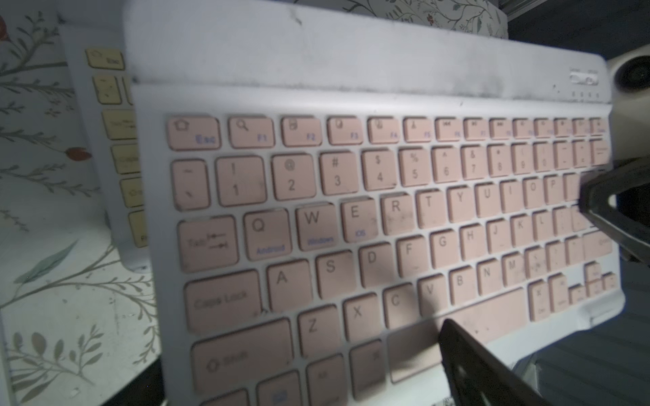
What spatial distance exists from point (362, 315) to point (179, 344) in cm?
6.7

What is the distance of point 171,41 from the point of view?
0.068m

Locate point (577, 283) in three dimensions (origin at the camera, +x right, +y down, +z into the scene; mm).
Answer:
(148, 44, 133)

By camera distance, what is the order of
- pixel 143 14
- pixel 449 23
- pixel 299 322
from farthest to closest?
pixel 449 23 > pixel 299 322 > pixel 143 14

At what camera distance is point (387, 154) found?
0.306ft

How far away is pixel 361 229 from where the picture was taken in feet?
0.306

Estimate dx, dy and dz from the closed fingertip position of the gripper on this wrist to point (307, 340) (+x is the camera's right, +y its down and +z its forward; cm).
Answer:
(-0.7, 0.0, -0.6)

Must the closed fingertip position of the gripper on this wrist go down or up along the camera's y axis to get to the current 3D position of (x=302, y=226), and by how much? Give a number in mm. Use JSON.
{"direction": "up", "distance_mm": 42}

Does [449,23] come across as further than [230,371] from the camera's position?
Yes

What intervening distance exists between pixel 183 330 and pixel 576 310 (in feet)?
0.655

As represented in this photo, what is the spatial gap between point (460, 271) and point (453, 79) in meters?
0.084

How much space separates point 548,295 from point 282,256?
0.485ft

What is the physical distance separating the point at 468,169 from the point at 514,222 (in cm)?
4.1

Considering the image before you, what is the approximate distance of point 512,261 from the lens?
11.8 cm

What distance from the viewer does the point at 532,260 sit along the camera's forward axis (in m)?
0.122

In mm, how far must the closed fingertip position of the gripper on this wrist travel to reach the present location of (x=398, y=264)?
41

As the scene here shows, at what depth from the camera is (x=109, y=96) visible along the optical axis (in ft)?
0.411

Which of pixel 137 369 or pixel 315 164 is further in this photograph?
pixel 137 369

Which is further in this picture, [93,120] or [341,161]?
[93,120]

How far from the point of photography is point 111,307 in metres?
0.136

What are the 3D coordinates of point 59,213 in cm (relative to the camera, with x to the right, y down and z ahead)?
(-14.5, 0.6, 12.4)

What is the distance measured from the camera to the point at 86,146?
13.0cm

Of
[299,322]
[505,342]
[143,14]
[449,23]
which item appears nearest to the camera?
[143,14]

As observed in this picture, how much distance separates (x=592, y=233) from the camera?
13.3 centimetres

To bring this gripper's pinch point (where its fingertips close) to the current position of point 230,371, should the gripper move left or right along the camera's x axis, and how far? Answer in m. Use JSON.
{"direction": "left", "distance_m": 0.032}

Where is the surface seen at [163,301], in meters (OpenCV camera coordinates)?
(-0.053, 0.031, 0.075)

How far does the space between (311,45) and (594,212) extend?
6.79 inches
